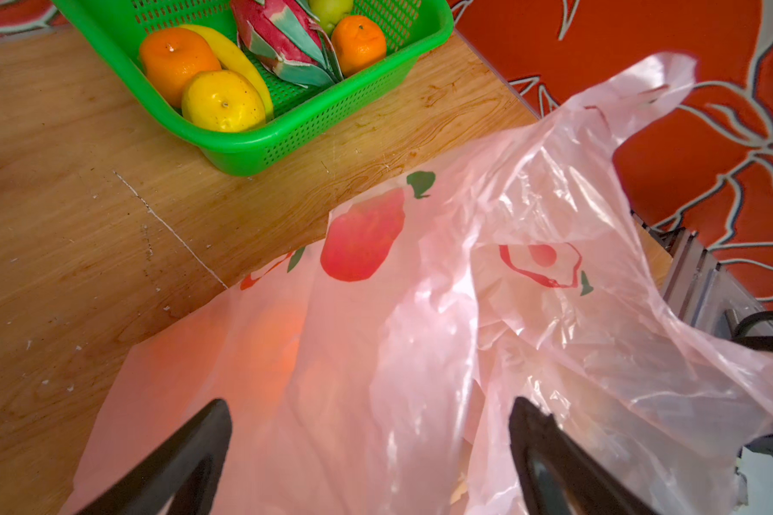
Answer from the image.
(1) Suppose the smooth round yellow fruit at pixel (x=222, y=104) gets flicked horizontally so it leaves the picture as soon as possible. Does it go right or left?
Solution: left
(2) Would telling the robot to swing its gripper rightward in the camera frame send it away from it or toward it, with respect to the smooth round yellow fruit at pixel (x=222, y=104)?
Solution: away from it
